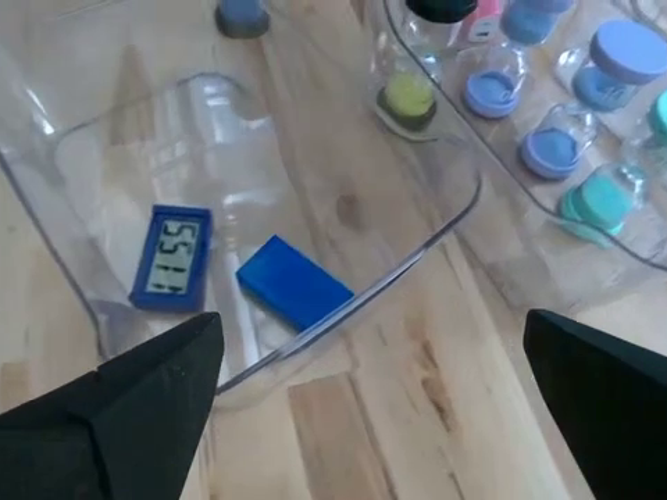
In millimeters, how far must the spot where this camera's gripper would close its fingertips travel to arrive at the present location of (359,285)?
171

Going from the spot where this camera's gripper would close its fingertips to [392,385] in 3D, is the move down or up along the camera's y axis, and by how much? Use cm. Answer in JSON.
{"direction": "down", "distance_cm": 5.8}

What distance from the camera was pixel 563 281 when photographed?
0.293 metres

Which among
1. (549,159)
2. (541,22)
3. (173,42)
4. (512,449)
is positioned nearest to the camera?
(512,449)

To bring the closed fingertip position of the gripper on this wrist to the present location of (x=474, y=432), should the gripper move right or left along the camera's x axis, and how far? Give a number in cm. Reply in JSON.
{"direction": "right", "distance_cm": 6.5}

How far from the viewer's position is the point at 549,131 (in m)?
0.325

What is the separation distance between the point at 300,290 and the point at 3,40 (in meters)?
0.314

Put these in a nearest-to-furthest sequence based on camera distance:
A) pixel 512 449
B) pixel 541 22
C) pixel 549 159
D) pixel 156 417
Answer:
pixel 156 417, pixel 512 449, pixel 541 22, pixel 549 159

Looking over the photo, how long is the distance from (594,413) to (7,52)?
0.434 m

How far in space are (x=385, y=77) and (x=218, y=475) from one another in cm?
30.3

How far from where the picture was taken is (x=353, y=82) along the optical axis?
361 mm

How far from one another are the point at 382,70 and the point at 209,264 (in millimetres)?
217

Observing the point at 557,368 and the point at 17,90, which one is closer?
the point at 557,368

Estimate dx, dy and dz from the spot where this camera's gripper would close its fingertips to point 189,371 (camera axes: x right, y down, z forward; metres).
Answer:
(-0.040, 0.005, -0.022)

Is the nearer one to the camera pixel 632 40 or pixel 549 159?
pixel 632 40

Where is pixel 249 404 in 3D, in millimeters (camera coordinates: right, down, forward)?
(-45, 83, 242)

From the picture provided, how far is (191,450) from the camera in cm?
8.8

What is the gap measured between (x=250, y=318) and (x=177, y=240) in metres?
0.062

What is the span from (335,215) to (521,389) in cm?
15.6

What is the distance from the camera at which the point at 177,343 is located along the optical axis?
8.5 cm

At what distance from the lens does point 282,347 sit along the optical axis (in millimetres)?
244

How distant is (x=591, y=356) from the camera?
0.270ft

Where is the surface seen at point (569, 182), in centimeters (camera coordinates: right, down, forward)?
(17.5, -5.0, 32.9)

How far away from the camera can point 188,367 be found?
86mm

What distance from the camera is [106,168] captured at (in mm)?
302

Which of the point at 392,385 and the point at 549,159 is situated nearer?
the point at 392,385

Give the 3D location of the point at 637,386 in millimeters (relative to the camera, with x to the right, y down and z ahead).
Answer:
(49, 22, 72)
